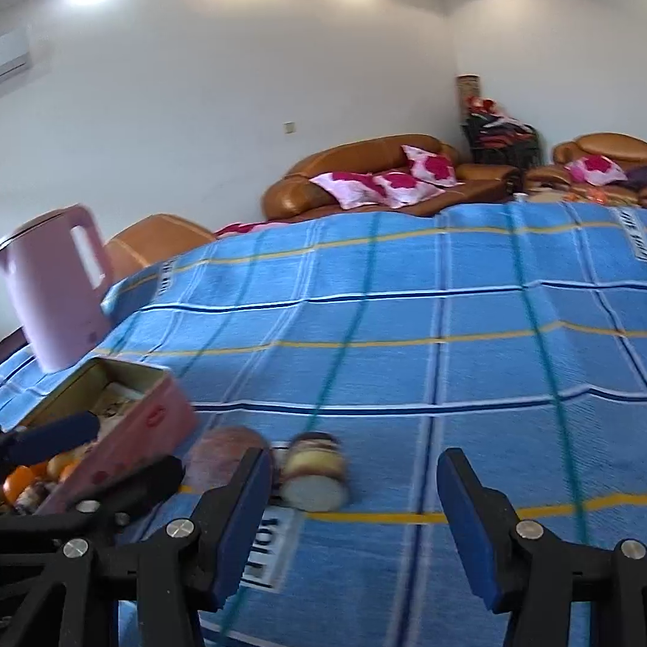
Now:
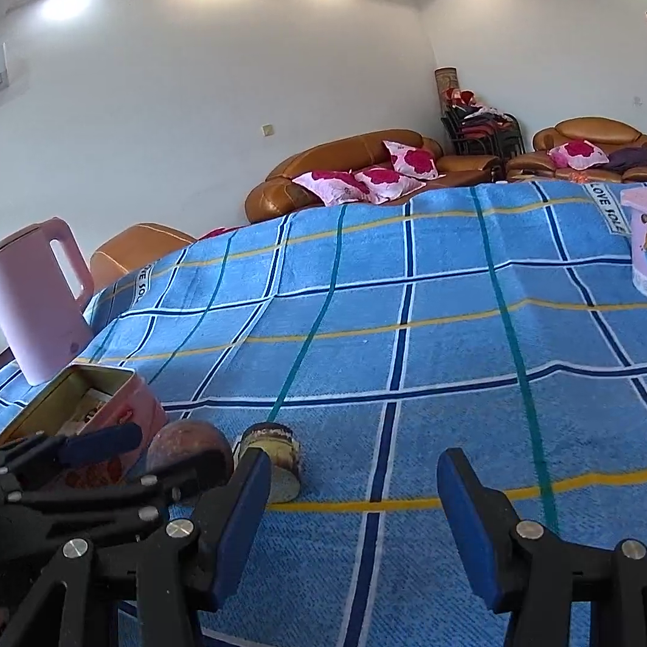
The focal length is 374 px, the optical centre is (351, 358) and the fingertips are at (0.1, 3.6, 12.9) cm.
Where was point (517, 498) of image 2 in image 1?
[551, 513]
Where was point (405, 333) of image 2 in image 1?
[441, 347]
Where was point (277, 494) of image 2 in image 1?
[322, 504]
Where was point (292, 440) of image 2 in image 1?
[340, 451]
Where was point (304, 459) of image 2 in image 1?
[347, 469]
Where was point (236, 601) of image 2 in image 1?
[280, 609]
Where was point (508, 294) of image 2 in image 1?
[540, 314]
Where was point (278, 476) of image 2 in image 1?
[322, 485]
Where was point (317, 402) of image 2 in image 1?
[356, 412]
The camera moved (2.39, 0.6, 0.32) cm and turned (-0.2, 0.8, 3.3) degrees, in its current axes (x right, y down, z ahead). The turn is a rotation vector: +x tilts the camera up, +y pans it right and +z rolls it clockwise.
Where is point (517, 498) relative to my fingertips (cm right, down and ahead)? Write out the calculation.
Same point in image 1: (551, 513)
Lens distortion: too large to triangulate
Estimated depth ~ 14.5 cm
Right of the camera ~ 7.3 cm
Down from the camera ~ 6.1 cm
Offset = (right, down, depth) - fingertips = (7.3, 6.1, 14.5) - (0.1, 3.6, 12.9) = (7.2, 2.5, 1.6) cm
Between the fingers? no
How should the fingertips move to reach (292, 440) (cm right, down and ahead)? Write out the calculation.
Same point in image 1: (340, 451)
Lens distortion: small
Without the rotation = (340, 451) rotated by (0.2, -0.8, -3.3) degrees = (340, 450)
Disparity in x = 340 - 292 = 48 px
Pixels from centre = 340 - 351 = -11 px
Depth = (focal length * move right - pixels from centre * move ahead) / disparity = (374 * 2.39 - (-11) * 0.32) / 48 = (893.86 - (-3.52)) / 48 = 897.38 / 48 = 18.7 cm
Right of the camera ~ -3.1 cm
Down from the camera ~ 4.2 cm
Offset = (right, down, depth) - fingertips = (-3.1, 4.2, 18.7) - (0.1, 3.6, 12.9) = (-3.2, 0.6, 5.8) cm
Between the fingers? no
